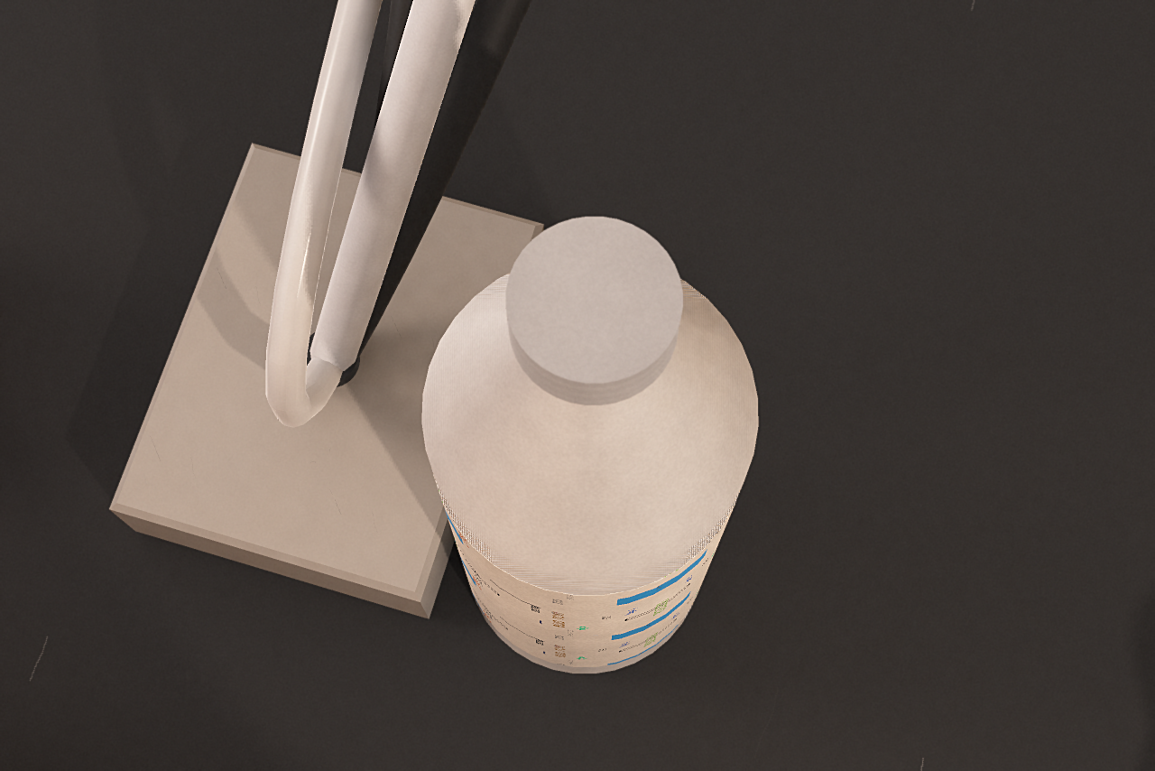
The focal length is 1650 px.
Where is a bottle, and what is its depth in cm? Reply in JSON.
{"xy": [588, 444], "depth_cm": 30.2}
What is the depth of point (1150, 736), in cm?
47.3
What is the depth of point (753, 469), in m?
0.496
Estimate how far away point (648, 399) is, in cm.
29.9
